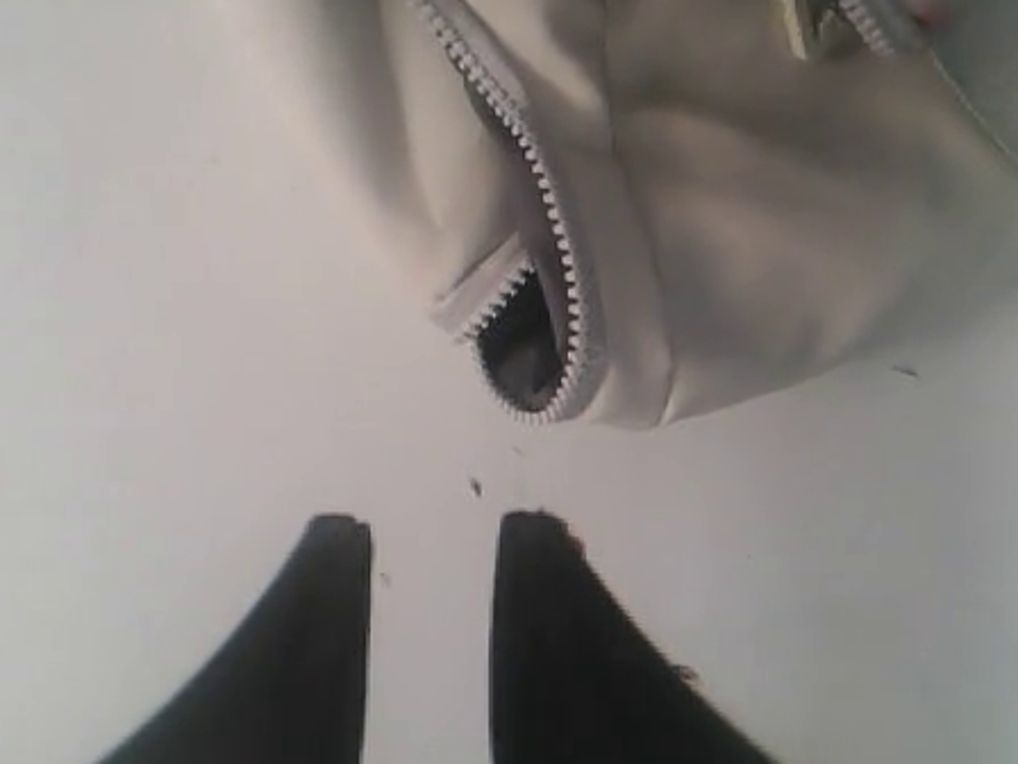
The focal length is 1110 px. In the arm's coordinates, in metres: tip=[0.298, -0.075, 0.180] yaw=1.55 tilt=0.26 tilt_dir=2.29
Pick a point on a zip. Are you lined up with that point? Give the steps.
Zip: pixel (580, 353)
Going straight down, the gripper lands at: (302, 287)
Offset right in the picture ≈ 0.051 m
Offset up in the picture ≈ -0.003 m
Picture right, in the arm's axes = (cos(yaw), sin(yaw)) = (cos(1.55), sin(1.55)) = (0.021, 1.000)
Picture up, in the arm's axes = (-sin(yaw), cos(yaw)) = (-1.000, 0.021)
Move = offset right × picture right + offset up × picture up = 0.051 × (0.021, 1.000) + (-0.003) × (-1.000, 0.021) = (0.004, 0.051) m
Goal = tip + move = (0.298, -0.075) + (0.004, 0.051) = (0.302, -0.024) m
Length of the move = √(0.004² + 0.051²) = 0.051 m
Lined up (within 0.02 m)? 0.051 ≥ 0.02, so no
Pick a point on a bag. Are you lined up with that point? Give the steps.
Bag: pixel (703, 92)
Going straight down, the gripper lands at: (302, 287)
Offset right in the picture ≈ 0.092 m
Offset up in the picture ≈ 0.050 m
Picture right, in the arm's axes = (cos(yaw), sin(yaw)) = (cos(1.55), sin(1.55)) = (0.021, 1.000)
Picture up, in the arm's axes = (-sin(yaw), cos(yaw)) = (-1.000, 0.021)
Move = offset right × picture right + offset up × picture up = 0.092 × (0.021, 1.000) + 0.050 × (-1.000, 0.021) = (-0.048, 0.093) m
Goal = tip + move = (0.298, -0.075) + (-0.048, 0.093) = (0.250, 0.018) m
Length of the move = √((-0.048)² + 0.093²) = 0.105 m
Lined up (within 0.02 m)? 0.105 ≥ 0.02, so no
